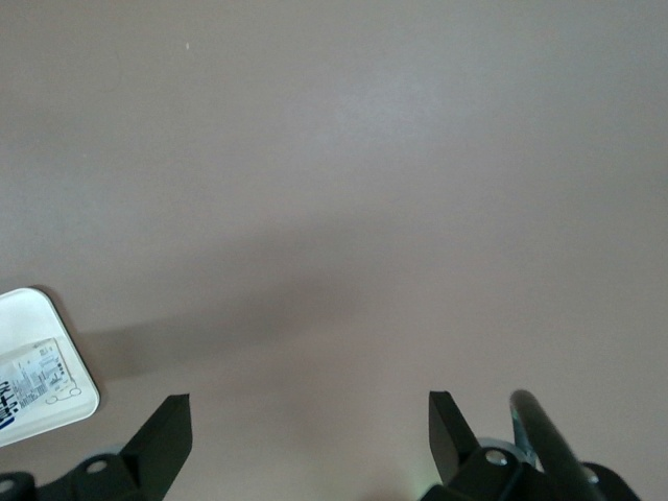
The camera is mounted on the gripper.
Along the viewing direction, how far away is point (607, 90)? (Unit: cm) Tell me briefly.
Roughly 52.6 centimeters.
In this image, which is closer: point (252, 451) or point (392, 87)? Answer in a sentence.
Point (392, 87) is closer.
What's the distance from my viewpoint to point (157, 181)? (Unit: cm) Tell me briefly.
55.5 centimeters, roughly.
Please determine how far apart point (392, 87) and point (252, 451) are. (Unit: cm) Tell me briefly.
Estimated: 58.7 centimeters.
From the camera, how far is point (545, 485)? (Unit: cm) Tell me briefly.
9.9 centimeters from the camera.
Is the separation between point (635, 426) and the camera under 200 centimeters?
yep
Along the viewing direction, how far away is point (638, 483)? (Unit: cm) Tell me briefly.
65.3 centimeters from the camera.
What is the distance between point (638, 483) and point (607, 90), measured point to point? (Unit: cm) Tell me briefly.
About 61.8 centimeters, straight-line.
